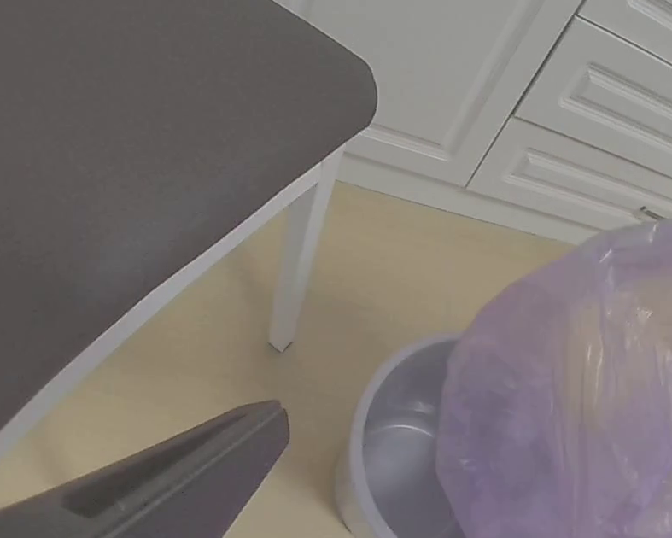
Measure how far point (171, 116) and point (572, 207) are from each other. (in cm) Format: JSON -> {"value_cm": 73.4}
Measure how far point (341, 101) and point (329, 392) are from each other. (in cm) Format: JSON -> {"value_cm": 43.7}
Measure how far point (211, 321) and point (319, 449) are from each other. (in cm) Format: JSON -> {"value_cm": 21.8}
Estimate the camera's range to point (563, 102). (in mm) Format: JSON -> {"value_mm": 552}
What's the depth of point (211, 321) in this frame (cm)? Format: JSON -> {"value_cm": 62.5}
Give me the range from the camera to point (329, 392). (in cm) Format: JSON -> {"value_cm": 60.4}
